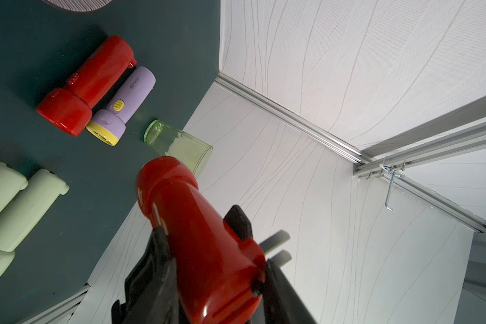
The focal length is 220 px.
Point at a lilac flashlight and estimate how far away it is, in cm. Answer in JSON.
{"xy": [106, 125], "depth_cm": 30.4}
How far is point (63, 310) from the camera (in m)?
0.54
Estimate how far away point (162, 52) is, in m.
0.40
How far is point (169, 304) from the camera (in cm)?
7.6
